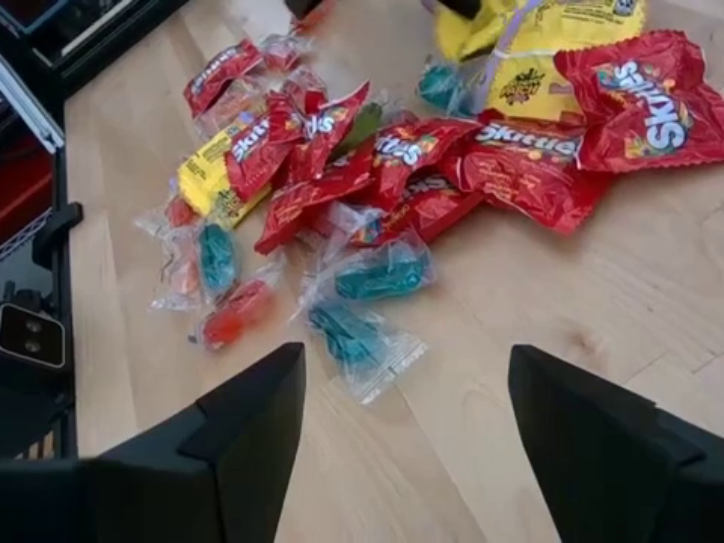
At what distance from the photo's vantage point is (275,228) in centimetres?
28.4

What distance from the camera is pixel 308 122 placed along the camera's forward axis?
0.303 m

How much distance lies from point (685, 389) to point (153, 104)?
0.499m

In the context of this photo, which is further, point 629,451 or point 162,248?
point 162,248

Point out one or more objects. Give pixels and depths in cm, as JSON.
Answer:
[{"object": "red packets", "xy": [656, 104], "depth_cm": 21.5}]

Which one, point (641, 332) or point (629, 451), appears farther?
point (641, 332)

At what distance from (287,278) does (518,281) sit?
0.128 metres

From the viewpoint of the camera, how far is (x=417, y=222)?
0.809 feet

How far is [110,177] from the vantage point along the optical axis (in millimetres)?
445

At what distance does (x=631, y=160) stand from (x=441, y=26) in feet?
0.594

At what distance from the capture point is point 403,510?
0.630 feet

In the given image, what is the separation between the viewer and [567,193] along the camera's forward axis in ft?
0.726

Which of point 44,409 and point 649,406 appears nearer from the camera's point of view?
point 649,406

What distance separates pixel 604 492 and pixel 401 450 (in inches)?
5.52

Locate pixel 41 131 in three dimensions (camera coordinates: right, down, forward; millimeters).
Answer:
(-353, -154, 535)

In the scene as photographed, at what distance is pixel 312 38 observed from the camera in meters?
0.414

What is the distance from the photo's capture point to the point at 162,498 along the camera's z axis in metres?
0.045

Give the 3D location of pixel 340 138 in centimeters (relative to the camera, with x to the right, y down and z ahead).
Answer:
(-1.3, -7.6, 28.0)
